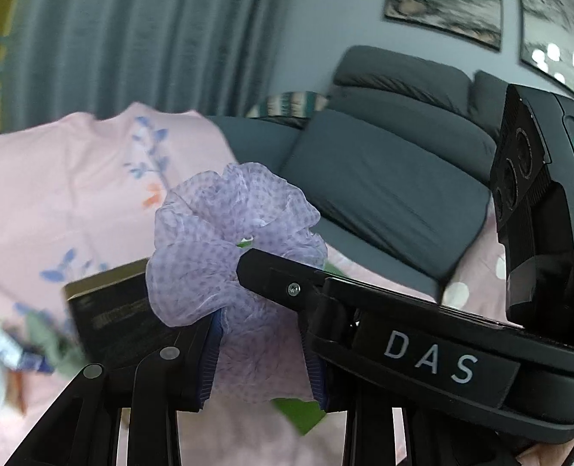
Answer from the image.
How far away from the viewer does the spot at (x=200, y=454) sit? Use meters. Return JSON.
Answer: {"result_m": 0.176}
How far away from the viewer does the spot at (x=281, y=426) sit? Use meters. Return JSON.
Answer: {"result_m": 0.224}
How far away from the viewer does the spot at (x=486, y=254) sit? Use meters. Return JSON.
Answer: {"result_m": 0.530}
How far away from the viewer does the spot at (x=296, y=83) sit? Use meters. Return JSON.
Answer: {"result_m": 1.244}
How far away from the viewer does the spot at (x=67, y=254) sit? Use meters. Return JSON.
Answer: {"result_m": 0.341}
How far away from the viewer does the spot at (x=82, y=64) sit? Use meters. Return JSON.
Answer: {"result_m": 0.571}
